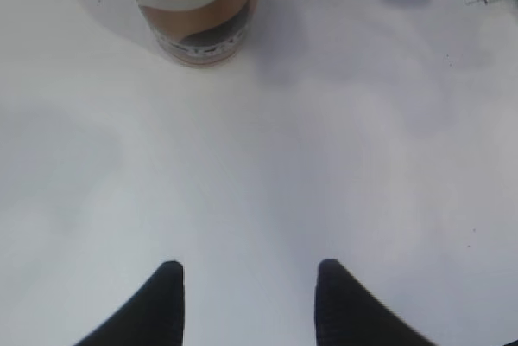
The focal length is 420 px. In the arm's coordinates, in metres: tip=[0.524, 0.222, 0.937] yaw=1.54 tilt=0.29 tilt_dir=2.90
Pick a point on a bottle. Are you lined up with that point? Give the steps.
Bottle: pixel (198, 22)
Spot straight below the gripper: (232, 206)
Error right in the picture ≈ -0.018 m
Error up in the picture ≈ 0.093 m
Picture right, in the arm's axes = (cos(yaw), sin(yaw)) = (cos(1.54), sin(1.54)) = (0.031, 1.000)
Picture up, in the arm's axes = (-sin(yaw), cos(yaw)) = (-1.000, 0.031)
Move = error right × picture right + error up × picture up = -0.018 × (0.031, 1.000) + 0.093 × (-1.000, 0.031) = (-0.094, -0.015) m
New position = tip + move = (0.524, 0.222) + (-0.094, -0.015) = (0.430, 0.207) m
Length of the move = √((-0.094)² + (-0.015)²) = 0.095 m
Lined up (within 0.02 m)? 0.095 ≥ 0.02, so no
